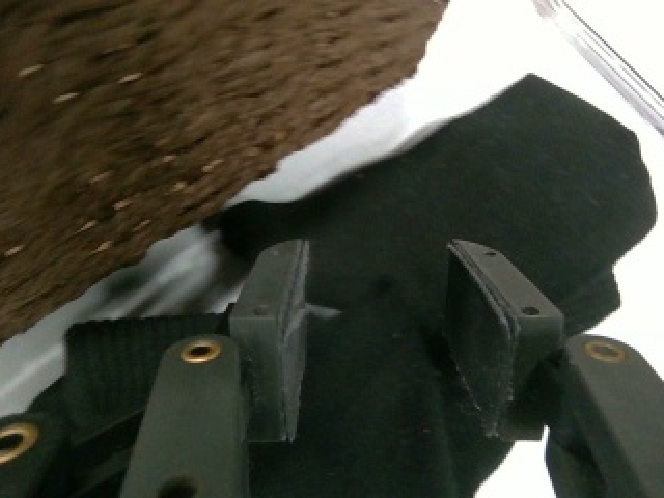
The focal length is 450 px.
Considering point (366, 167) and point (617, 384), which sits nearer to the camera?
point (617, 384)

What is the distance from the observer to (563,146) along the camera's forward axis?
0.619ft

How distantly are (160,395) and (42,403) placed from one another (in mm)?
82

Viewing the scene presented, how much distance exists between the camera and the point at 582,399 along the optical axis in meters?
0.06

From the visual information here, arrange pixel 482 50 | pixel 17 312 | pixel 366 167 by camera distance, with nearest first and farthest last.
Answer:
pixel 17 312
pixel 366 167
pixel 482 50

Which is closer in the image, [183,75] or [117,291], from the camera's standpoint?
[183,75]

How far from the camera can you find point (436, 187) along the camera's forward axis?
0.563 ft

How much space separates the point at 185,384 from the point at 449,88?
0.560ft

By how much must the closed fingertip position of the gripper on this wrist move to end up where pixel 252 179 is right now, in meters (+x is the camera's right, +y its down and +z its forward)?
(-0.038, -0.031, 0.042)

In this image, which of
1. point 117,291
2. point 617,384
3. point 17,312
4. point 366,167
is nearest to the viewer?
point 617,384

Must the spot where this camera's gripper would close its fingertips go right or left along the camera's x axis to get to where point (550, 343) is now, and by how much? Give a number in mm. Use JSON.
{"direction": "right", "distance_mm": 25}

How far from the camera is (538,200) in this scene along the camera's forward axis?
17.9 cm

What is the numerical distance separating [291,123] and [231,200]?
0.03 metres

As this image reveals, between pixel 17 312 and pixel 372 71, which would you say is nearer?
pixel 17 312

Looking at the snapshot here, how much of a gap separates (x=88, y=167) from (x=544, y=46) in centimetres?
20.3

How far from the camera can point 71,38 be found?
63mm

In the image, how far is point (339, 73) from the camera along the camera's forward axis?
0.14 metres

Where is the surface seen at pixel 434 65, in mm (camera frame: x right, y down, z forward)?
(44, -79, 194)

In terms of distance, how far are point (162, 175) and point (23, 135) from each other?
0.169 feet

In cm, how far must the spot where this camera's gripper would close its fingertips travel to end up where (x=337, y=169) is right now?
7.0

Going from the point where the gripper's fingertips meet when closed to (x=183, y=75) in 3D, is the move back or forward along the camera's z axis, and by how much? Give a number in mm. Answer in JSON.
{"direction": "back", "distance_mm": 23}

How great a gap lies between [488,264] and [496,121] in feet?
0.39

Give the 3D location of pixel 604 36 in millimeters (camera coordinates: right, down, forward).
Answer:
(133, -103, 216)

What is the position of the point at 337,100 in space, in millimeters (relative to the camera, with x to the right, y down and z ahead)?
(2, -51, 156)

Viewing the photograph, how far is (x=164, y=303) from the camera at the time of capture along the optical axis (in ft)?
0.48

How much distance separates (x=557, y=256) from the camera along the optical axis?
17.2 cm

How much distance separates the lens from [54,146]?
80mm
